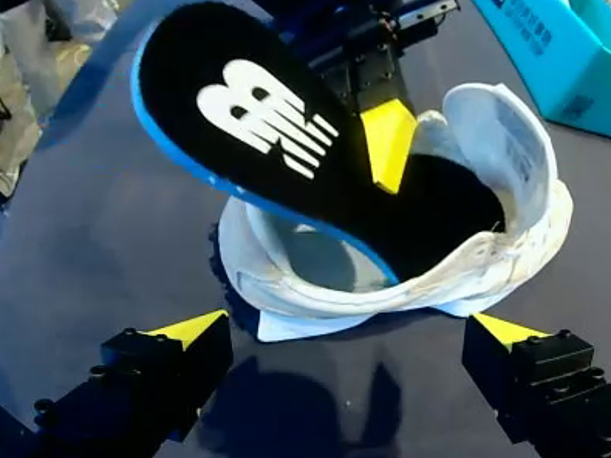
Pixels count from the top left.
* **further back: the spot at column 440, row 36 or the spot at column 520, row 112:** The spot at column 440, row 36.
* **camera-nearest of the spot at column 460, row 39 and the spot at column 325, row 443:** The spot at column 325, row 443.
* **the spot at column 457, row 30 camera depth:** 40.2 cm.
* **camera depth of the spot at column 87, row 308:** 21.9 cm.
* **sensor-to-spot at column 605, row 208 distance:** 27.8 cm.
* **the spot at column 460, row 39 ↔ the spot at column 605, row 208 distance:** 32.6 cm.
